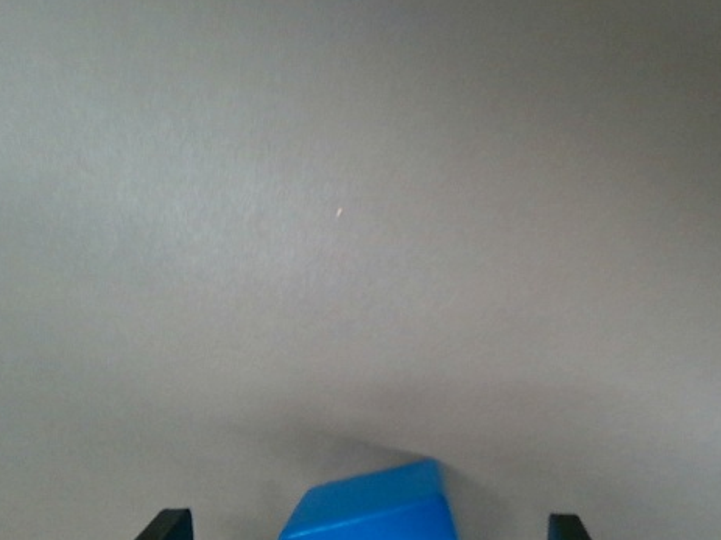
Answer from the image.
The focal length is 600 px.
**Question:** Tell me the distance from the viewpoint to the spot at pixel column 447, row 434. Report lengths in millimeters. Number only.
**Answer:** 209

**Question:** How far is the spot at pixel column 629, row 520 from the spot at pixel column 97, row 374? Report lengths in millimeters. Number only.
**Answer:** 197

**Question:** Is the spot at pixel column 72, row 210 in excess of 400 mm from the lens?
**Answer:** no

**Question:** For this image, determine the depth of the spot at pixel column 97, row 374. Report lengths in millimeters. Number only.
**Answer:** 220

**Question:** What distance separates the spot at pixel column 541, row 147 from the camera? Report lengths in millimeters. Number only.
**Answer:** 215

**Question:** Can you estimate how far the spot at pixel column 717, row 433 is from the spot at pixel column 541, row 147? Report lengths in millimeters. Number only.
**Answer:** 121

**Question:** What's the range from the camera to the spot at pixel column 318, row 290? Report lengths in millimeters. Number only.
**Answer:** 217

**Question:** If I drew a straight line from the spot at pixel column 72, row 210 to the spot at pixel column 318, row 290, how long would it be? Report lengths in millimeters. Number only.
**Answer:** 93

